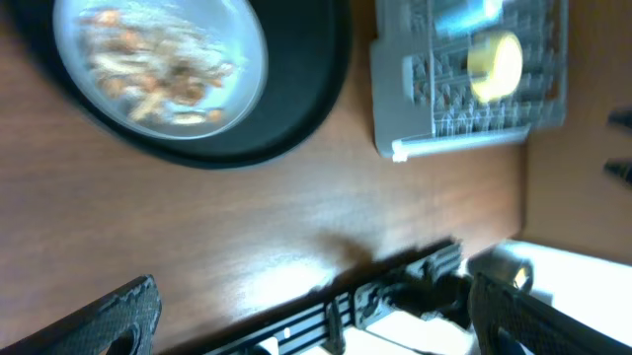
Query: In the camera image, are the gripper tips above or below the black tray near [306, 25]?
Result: Below
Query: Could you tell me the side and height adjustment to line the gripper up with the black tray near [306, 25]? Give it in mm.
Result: Left by 14 millimeters and up by 67 millimeters
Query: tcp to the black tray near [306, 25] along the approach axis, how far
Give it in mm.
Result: About 400 millimeters
